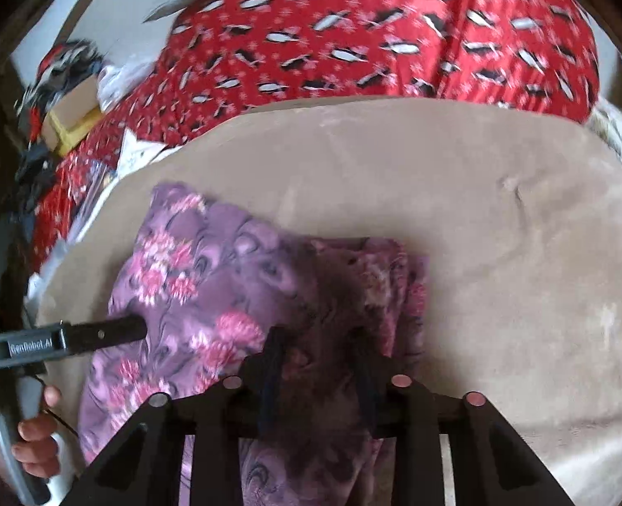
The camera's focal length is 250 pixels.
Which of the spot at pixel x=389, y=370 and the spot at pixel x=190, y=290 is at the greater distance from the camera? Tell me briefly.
The spot at pixel x=190, y=290, it's more distant.
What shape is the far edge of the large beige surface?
Curved and rounded
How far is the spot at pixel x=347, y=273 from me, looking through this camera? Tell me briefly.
Close to 12.0 centimeters.
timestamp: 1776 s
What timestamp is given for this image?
The timestamp given is 1776 s.
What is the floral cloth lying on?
A beige, padded-looking surface
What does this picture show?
A black gripper is over a folded purple floral cloth on a beige surface, with a red patterned fabric behind it and a hand holding a dark tool at the left.
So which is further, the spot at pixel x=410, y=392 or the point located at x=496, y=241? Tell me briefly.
The point located at x=496, y=241.
